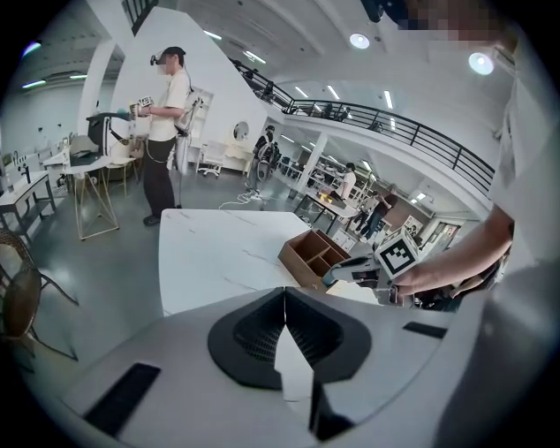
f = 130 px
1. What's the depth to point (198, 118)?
2.35 metres.
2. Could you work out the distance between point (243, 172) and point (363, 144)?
3.77 metres.
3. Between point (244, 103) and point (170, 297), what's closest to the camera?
Point (170, 297).
